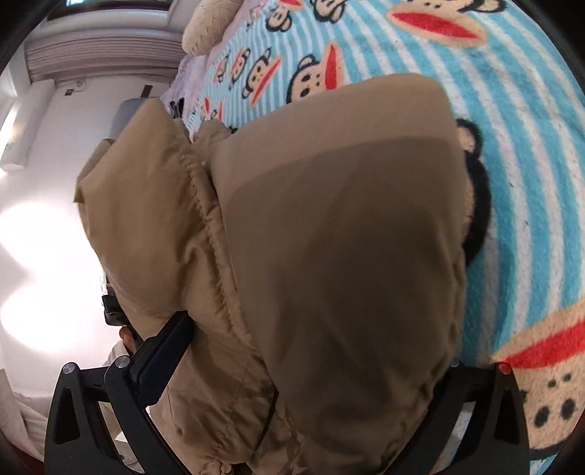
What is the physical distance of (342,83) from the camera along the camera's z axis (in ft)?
0.361

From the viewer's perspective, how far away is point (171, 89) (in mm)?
1117

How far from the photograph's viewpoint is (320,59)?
0.116 metres

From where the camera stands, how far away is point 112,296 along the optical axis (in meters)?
0.240

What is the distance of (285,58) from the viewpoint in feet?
0.454

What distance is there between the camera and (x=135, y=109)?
124.2cm

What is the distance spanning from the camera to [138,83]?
142.8 centimetres
